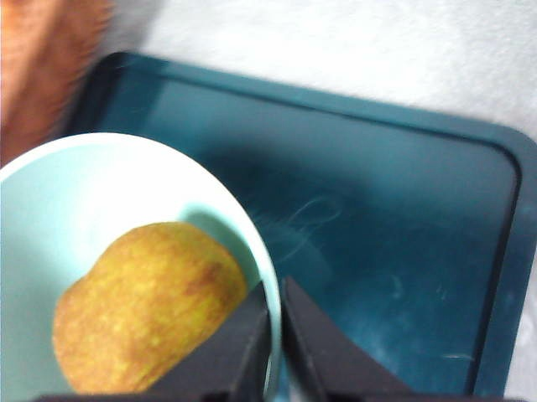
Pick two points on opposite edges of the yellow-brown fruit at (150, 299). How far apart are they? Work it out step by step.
Physical size ≈ 6.6 cm
Edges: (69, 381), (212, 238)
Apparent size = sqrt((212 - 69)^2 + (381 - 238)^2) = 202 px
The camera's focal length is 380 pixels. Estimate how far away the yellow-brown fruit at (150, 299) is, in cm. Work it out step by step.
Distance = focal length * physical size / apparent size = 380 * 6.6 / 202 = 12.4 cm
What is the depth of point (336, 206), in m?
0.199
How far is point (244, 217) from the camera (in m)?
0.102
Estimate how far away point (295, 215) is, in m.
0.203
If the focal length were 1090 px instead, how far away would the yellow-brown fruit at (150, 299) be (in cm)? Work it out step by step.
Distance = focal length * physical size / apparent size = 1090 * 6.6 / 202 = 35.6 cm
